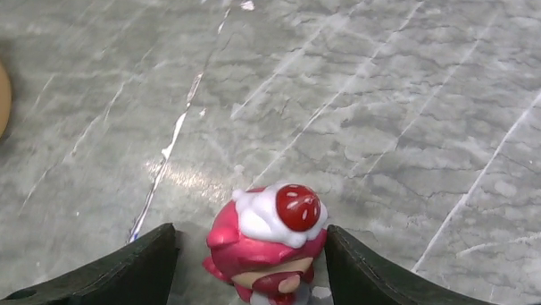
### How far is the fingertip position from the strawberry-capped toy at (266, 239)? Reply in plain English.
The strawberry-capped toy at (266, 239) lies roughly 3.3 cm from the fingertips.

